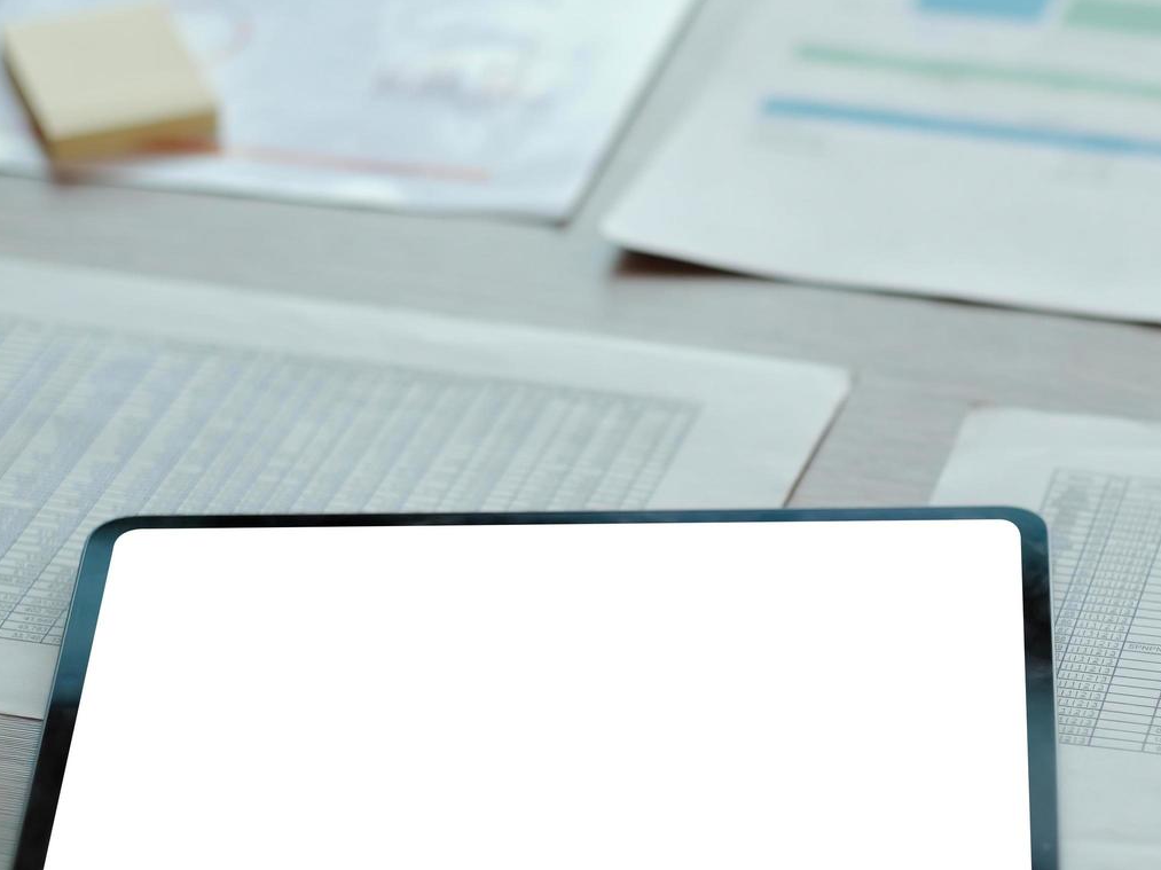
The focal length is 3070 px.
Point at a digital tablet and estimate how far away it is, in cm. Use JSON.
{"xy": [546, 727], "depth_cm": 75.6}
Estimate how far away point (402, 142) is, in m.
1.023
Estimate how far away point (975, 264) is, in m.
0.940
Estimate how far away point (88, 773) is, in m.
0.753
